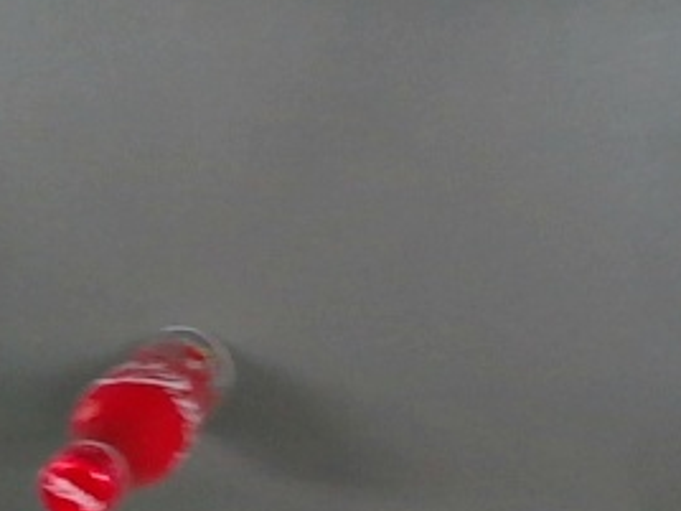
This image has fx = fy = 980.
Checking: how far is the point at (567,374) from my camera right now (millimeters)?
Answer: approx. 540mm
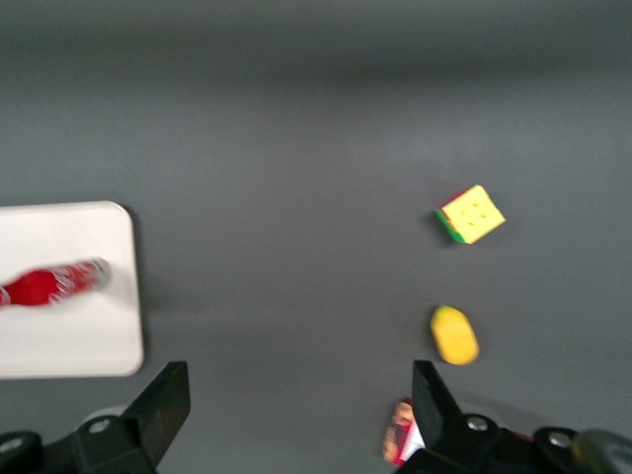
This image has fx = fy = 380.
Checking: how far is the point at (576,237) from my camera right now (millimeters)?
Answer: approx. 543mm
